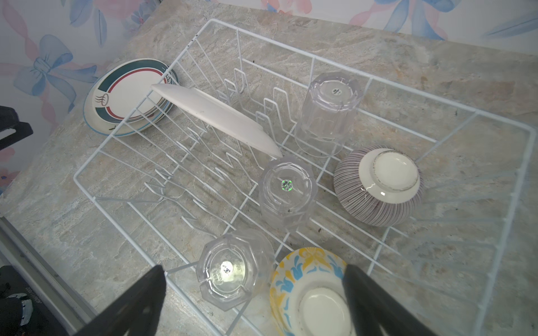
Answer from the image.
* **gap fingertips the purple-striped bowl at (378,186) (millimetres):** 209
